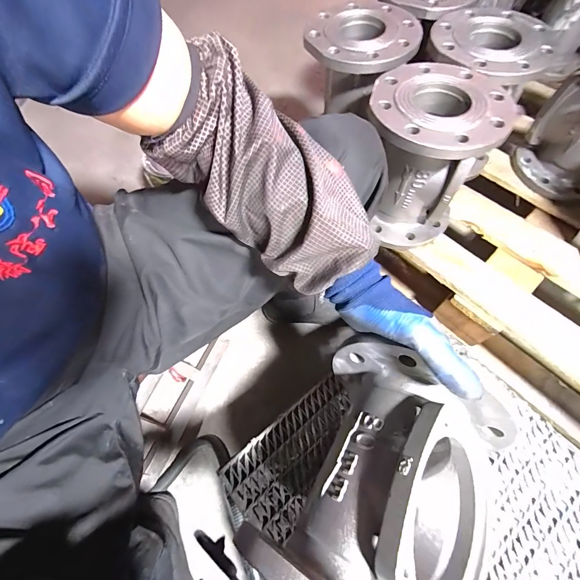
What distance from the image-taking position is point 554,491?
1.279ft

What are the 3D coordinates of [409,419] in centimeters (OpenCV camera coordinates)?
(11.1, 12.0, 28.2)

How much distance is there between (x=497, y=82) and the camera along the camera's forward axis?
0.453 meters

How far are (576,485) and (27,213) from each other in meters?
0.623

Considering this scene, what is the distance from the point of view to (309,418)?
434 mm

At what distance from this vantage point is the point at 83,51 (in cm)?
14.9

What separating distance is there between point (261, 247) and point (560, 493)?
48.7 cm

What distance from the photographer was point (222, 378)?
666 mm

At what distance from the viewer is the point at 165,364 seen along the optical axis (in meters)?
0.415

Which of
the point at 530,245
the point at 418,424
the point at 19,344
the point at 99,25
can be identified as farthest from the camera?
the point at 530,245

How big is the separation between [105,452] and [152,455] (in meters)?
0.275

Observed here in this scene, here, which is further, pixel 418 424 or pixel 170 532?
pixel 170 532

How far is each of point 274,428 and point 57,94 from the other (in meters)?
0.417

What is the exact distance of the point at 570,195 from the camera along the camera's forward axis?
1.959 feet

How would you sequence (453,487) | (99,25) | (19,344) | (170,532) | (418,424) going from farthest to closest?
1. (170,532)
2. (453,487)
3. (418,424)
4. (19,344)
5. (99,25)

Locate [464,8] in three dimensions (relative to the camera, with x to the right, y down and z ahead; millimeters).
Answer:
(304, -491, 531)

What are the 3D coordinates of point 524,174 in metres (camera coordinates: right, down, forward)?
(0.492, -0.242, 0.640)

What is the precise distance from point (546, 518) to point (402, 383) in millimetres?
286

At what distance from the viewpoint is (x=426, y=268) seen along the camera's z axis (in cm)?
56.9

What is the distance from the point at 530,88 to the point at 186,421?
3.663 feet

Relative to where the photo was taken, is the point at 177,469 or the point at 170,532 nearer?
the point at 170,532

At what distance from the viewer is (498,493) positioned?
1.291 ft

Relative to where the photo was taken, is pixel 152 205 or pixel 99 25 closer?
pixel 99 25
